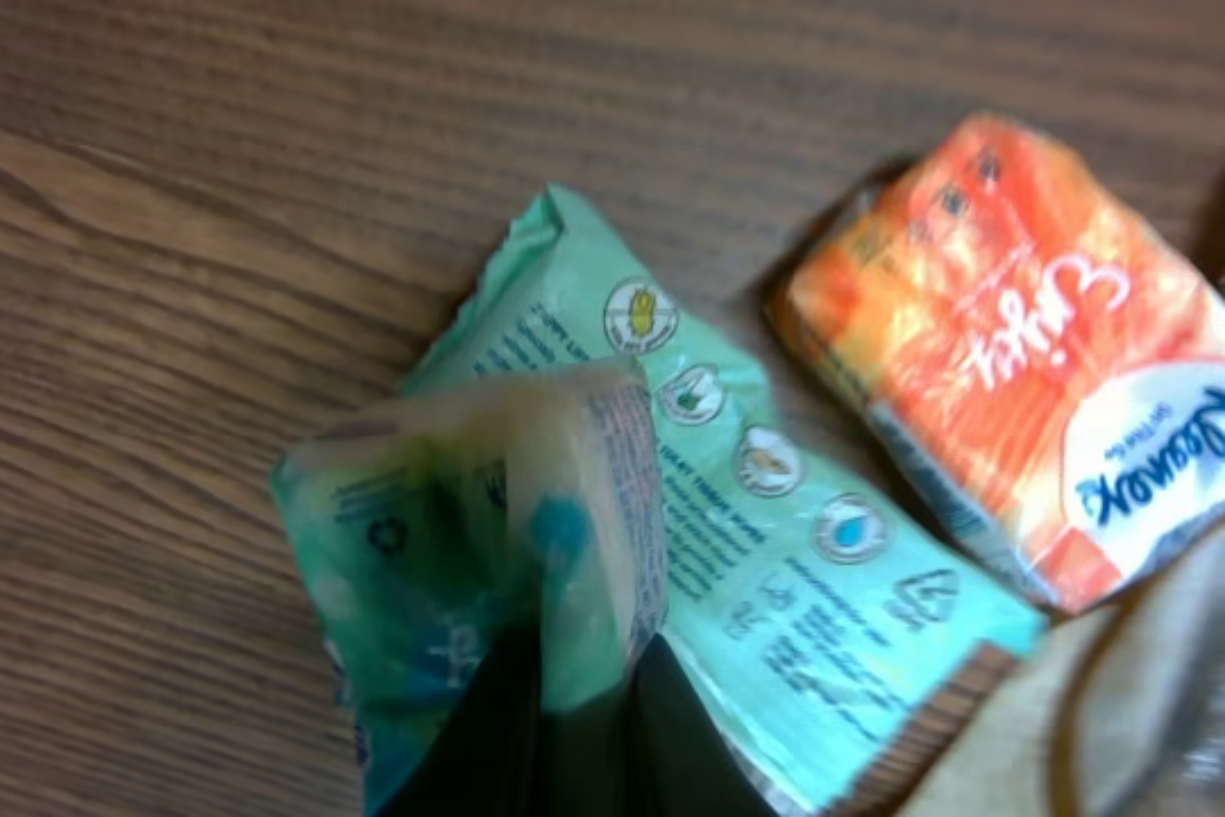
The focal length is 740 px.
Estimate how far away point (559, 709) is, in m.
0.08
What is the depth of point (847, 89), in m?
0.15
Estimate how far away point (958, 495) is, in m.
0.13
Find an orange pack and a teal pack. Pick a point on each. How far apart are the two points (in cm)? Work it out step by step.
Orange pack: pixel (1071, 396), depth ≈ 12.6 cm
Teal pack: pixel (831, 613), depth ≈ 11.8 cm
Gap across the image ≈ 5.7 cm
Depth gap = 12.6 − 11.8 = 0.8 cm
Total distance = √(gap across the image² + depth gap²) = √(5.7² + 0.8²) = 5.8 cm
